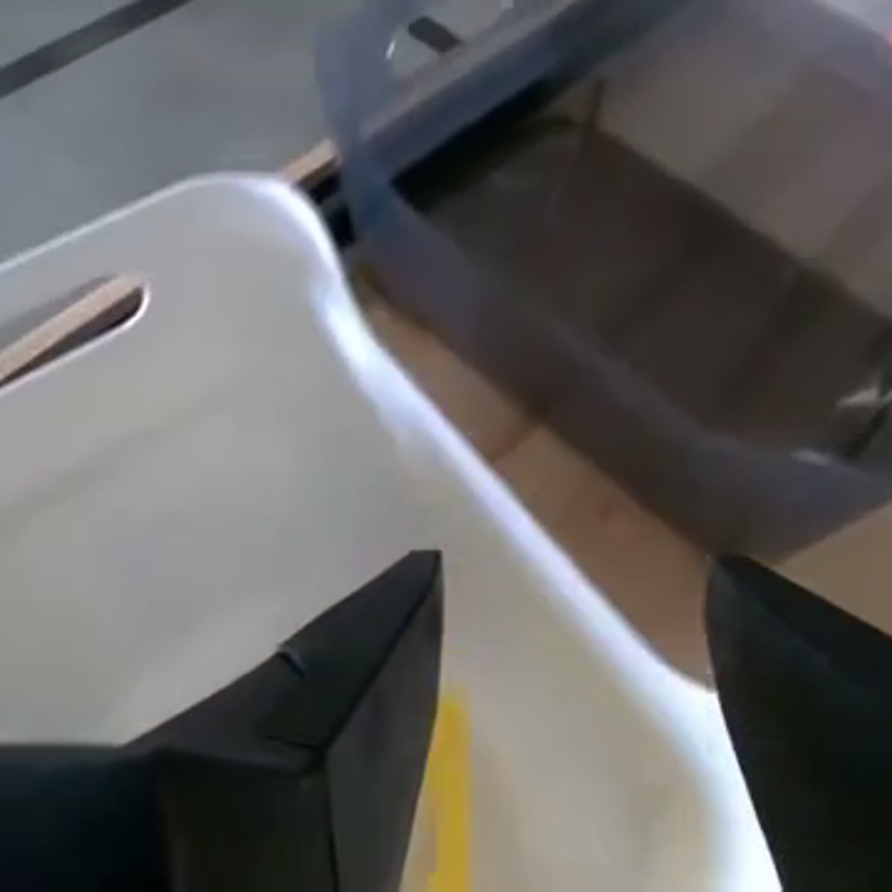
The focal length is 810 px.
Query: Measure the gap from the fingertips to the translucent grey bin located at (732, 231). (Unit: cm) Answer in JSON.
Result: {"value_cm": 23.8}
